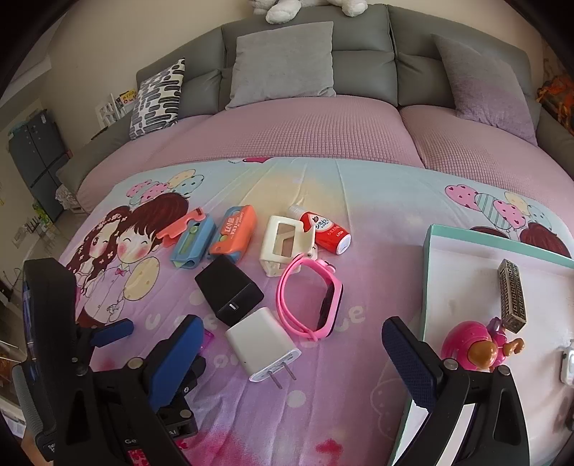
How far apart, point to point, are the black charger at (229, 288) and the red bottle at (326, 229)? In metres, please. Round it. 0.10
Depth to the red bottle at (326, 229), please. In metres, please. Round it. 0.20
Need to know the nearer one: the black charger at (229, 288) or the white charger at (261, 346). white charger
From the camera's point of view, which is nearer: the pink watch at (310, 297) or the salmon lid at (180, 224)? pink watch
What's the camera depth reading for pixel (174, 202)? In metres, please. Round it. 0.30
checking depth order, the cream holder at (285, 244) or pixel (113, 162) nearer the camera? cream holder at (285, 244)
